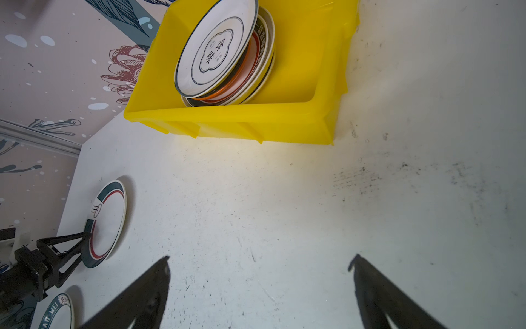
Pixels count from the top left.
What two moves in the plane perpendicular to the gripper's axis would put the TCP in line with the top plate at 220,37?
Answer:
left by 6.6 cm, then up by 12.2 cm
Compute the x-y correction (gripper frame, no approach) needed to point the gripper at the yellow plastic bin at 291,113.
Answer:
right by 2.6 cm, then up by 5.2 cm
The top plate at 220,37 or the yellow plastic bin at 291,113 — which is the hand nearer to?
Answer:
yellow plastic bin
